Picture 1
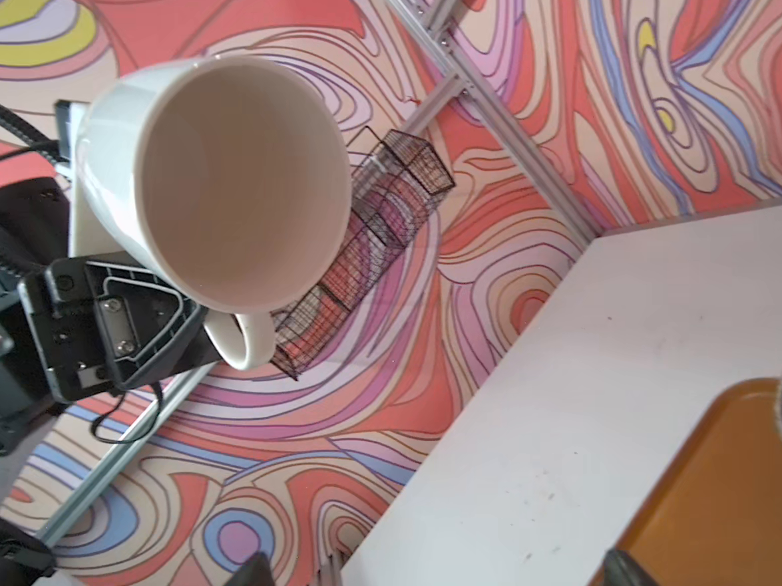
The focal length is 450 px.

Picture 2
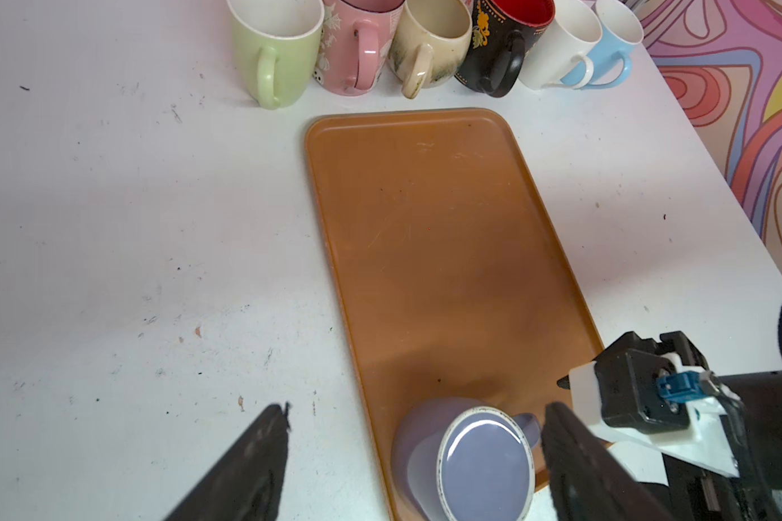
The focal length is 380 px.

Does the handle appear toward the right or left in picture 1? Left
